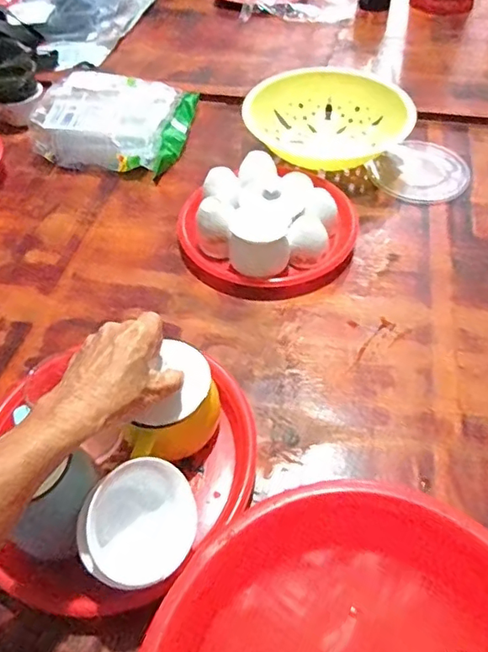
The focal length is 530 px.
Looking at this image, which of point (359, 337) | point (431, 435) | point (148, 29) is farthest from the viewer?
point (148, 29)

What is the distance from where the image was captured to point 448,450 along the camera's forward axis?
507 mm

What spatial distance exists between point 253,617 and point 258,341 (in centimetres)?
27.4

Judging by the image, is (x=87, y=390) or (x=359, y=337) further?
(x=359, y=337)

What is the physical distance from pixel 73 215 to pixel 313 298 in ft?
1.178

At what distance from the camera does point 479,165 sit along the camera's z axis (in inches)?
30.48

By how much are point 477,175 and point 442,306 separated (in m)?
0.268

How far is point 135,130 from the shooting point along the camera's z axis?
0.779 meters

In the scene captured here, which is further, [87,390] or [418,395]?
[418,395]

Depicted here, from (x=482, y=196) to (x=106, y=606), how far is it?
66.5cm

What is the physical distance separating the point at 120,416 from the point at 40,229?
444mm

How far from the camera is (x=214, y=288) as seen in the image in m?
0.650

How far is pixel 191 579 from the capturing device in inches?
14.64

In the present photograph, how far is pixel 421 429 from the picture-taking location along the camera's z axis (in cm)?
52.3

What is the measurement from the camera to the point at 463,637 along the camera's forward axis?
37.9 cm

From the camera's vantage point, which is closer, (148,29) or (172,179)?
(172,179)

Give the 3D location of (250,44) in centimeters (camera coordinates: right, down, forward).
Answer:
(1.2, -55.4, 101.5)

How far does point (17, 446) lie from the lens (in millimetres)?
331

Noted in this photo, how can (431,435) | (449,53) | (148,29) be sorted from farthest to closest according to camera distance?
(148,29) > (449,53) > (431,435)

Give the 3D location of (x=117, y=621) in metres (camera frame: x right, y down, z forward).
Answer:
(-0.099, 0.231, 0.437)

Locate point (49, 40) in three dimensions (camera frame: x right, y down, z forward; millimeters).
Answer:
(-374, -547, 996)

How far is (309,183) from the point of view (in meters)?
0.700

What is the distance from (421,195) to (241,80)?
1.381 ft
